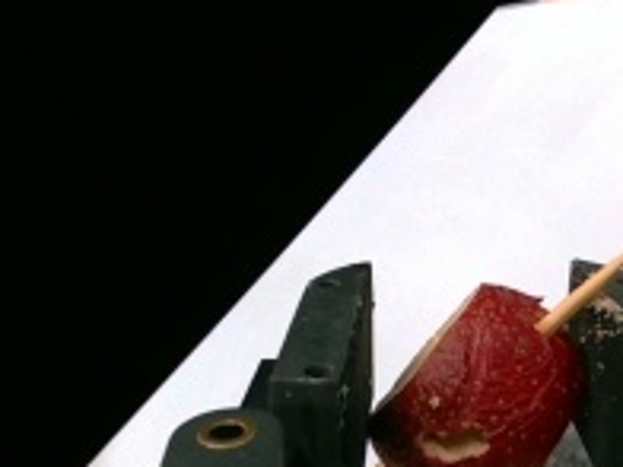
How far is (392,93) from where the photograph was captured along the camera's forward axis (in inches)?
49.11

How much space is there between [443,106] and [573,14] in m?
0.110

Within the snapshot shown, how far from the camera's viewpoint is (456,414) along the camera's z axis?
85 millimetres

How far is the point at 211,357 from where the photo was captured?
1.611ft

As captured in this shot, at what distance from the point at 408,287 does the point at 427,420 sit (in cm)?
28.6

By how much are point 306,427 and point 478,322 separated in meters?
0.029

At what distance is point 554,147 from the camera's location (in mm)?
364

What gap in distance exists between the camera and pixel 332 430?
0.073m

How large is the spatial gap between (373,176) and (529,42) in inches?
5.73

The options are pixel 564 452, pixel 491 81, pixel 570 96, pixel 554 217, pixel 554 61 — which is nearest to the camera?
pixel 564 452

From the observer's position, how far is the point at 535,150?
376mm

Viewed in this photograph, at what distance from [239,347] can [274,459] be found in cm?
40.8

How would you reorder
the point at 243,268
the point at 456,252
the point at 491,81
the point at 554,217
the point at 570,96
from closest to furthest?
1. the point at 554,217
2. the point at 456,252
3. the point at 570,96
4. the point at 491,81
5. the point at 243,268

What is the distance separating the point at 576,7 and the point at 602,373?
0.445 m

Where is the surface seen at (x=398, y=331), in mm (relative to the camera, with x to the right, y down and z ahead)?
(45, 50, 349)

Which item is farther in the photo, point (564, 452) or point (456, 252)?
point (456, 252)

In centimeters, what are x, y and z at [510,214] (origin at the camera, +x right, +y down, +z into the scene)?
(10.4, -1.0, 35.0)

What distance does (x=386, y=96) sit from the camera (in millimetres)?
1243

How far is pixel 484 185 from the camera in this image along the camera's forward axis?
388mm

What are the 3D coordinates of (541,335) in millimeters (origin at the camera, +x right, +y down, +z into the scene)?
(31, 14, 88)

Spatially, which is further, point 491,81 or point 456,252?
point 491,81

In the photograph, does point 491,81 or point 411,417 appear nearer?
point 411,417

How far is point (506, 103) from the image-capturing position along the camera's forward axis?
440 millimetres
